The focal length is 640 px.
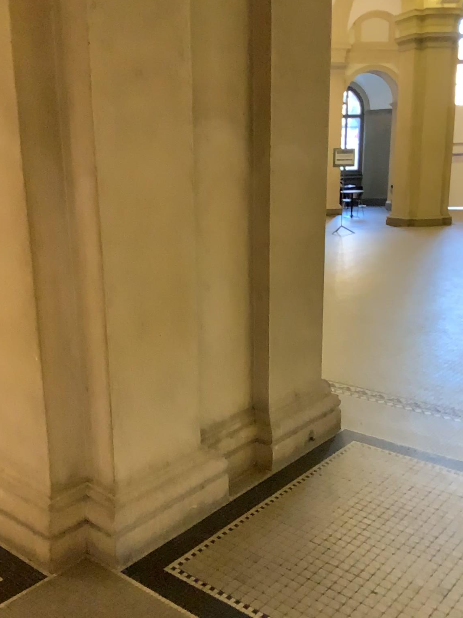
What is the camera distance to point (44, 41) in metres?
2.25

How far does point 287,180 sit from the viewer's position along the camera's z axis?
130 inches

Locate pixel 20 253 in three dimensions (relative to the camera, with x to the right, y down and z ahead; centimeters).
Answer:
(-80, -21, 241)

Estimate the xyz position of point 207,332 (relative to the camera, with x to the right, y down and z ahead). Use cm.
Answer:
(-11, 11, 307)

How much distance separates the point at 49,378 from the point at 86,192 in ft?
2.39

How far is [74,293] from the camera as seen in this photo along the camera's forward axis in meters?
2.49

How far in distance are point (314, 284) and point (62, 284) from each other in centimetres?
162

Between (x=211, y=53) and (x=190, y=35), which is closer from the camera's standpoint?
(x=190, y=35)

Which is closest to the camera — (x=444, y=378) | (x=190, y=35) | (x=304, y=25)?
(x=190, y=35)

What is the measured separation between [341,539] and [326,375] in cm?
218

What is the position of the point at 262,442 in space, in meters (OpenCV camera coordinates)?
(0.16, 0.70, 3.38)

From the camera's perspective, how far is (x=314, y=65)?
3.31 meters

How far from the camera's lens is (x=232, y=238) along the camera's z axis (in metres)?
3.15

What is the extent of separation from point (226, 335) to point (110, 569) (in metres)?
1.22

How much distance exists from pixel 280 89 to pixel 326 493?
1.97 m

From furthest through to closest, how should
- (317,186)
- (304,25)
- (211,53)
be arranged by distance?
(317,186) → (304,25) → (211,53)

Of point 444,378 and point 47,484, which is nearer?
point 47,484

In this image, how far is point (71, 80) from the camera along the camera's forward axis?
2.29m

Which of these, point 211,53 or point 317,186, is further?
point 317,186

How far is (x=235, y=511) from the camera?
116 inches

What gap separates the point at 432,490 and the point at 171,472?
1288mm

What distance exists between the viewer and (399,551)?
8.69 ft

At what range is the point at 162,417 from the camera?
2.79 meters
